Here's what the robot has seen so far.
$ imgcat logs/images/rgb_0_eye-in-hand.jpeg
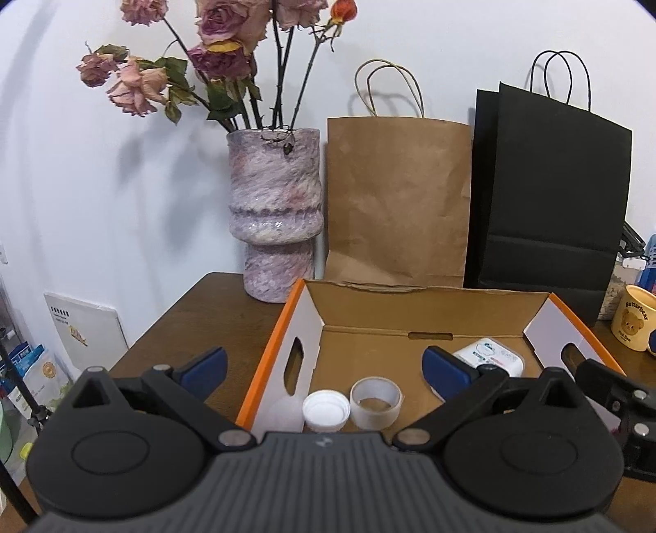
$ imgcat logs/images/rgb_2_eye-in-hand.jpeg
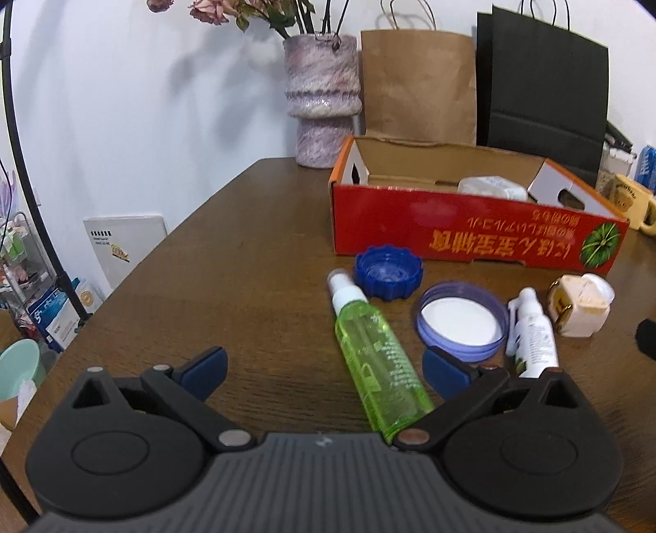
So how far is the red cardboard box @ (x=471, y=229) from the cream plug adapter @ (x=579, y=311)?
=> 11.9 cm
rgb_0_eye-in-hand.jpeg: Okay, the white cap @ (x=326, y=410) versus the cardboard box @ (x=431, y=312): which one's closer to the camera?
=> The white cap
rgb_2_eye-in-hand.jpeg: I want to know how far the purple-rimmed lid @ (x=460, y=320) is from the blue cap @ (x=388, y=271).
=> 6.8 cm
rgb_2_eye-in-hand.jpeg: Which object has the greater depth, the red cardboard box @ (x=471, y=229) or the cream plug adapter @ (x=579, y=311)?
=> The red cardboard box
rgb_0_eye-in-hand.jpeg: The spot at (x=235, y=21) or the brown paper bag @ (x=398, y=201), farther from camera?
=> The brown paper bag @ (x=398, y=201)
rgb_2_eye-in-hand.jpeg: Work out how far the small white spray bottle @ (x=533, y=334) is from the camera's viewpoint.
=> 15.9 cm
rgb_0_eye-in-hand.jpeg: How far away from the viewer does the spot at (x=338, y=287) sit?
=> 35.2 cm
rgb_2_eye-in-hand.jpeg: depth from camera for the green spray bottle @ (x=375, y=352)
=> 15.2 cm
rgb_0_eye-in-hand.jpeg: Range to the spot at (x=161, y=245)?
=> 56.6 cm
